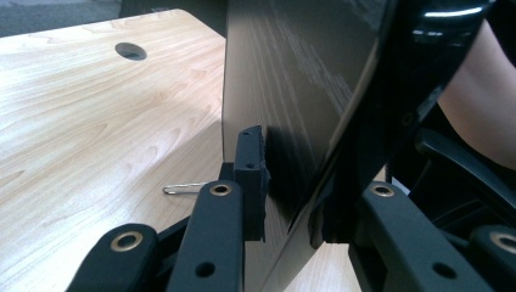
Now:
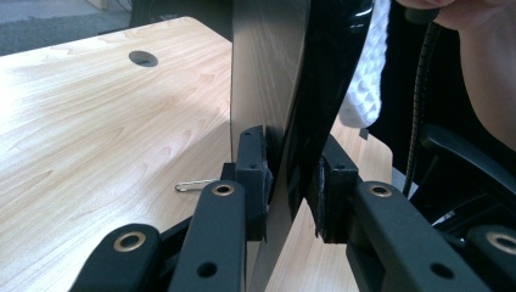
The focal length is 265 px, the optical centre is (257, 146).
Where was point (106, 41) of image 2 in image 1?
[91, 31]
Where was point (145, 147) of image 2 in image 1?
[130, 146]
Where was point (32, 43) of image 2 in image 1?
[13, 30]
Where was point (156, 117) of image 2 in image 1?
[143, 114]
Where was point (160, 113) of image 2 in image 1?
[147, 110]
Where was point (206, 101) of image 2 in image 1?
[196, 98]
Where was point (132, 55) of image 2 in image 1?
[118, 47]
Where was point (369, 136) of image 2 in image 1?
hidden
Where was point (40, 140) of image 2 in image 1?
[12, 136]
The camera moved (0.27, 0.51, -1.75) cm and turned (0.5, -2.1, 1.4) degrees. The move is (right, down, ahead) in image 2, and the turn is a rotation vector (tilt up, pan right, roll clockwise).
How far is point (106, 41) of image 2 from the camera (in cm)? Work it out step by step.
Same point in image 1: (91, 31)
Lens distortion: small
With the camera's turn undone = (91, 31) rotated by (-0.5, 2.1, -1.4) degrees = (102, 40)
Parallax in x = 102 - 106 = -4 px, too small to triangulate
Depth ≈ 45.8 cm
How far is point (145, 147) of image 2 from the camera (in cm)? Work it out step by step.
Same point in image 1: (130, 146)
Lens distortion: small
With the camera's turn undone = (130, 146) rotated by (-0.5, 2.1, -1.4) degrees = (142, 151)
Parallax in y = 151 - 147 = 4 px, too small to triangulate
Depth ≈ 34.4 cm
